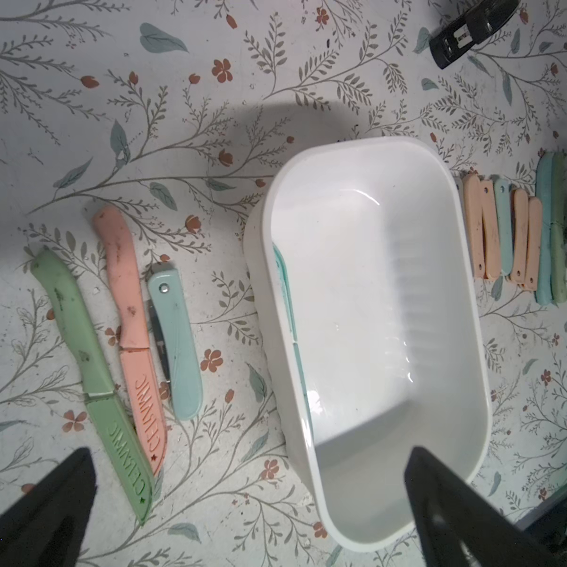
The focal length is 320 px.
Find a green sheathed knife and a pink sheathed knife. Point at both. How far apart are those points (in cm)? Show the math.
Green sheathed knife: pixel (48, 268), depth ≈ 18.6 cm
Pink sheathed knife: pixel (108, 223), depth ≈ 19.6 cm
Gap across the image ≈ 4.1 cm
Depth gap = 19.6 - 18.6 = 1.0 cm
Straight-line distance = √(gap across the image² + depth gap²) = √(4.1² + 1.0²) = 4.2 cm
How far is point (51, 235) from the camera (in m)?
0.195
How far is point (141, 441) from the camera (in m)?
0.210
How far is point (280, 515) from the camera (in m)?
0.251
